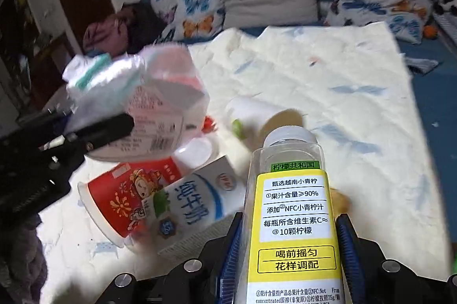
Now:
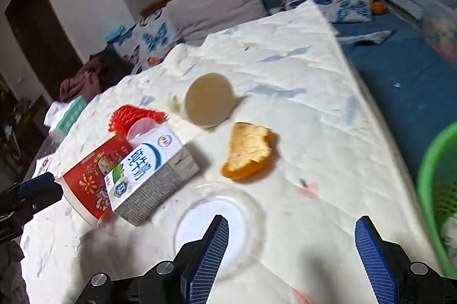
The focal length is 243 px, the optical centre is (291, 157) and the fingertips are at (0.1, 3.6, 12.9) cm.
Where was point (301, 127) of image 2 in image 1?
[373, 199]
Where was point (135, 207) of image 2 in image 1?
[182, 250]
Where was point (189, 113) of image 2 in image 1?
[251, 138]
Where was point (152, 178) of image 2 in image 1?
[210, 228]
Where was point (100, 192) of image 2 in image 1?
[134, 214]
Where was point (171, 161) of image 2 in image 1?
[234, 211]
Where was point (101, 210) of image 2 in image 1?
[130, 230]
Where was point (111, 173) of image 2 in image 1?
[152, 198]
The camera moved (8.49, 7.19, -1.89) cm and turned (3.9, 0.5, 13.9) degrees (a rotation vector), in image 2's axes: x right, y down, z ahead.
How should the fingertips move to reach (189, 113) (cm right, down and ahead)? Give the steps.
In image 1: (251, 138)
Lens distortion: too large to triangulate
Estimated depth ≈ 26.5 cm
Right of the camera ≈ -12.0 cm
Down from the camera ≈ -5.2 cm
From the fingertips = (right, down, depth) − fingertips = (-12.0, -5.2, 26.5) − (0.1, 3.6, 12.9) = (-12.1, -8.8, 13.6) cm
Between the fingers? no
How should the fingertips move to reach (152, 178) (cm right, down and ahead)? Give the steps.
In image 1: (210, 228)
Lens distortion: significant, but it mostly cancels in the depth
With the camera's turn undone = (210, 228) rotated by (-3.9, -0.5, -13.9) degrees = (228, 265)
Disparity in y = 265 − 178 = 87 px
Pixels from centre = 265 − 157 = 108 px
Depth = (focal length × move down − pixels from centre × move ahead) ÷ disparity = (243 × 7.19 − 108 × (-1.89)) ÷ 87 = (1747.17 − (-204.12)) ÷ 87 = 1951.29 ÷ 87 = 22.4 cm
Right of the camera ≈ -14.5 cm
Down from the camera ≈ 2.2 cm
From the fingertips = (right, down, depth) − fingertips = (-14.5, 2.2, 22.4) − (0.1, 3.6, 12.9) = (-14.6, -1.4, 9.5) cm
Between the fingers? no
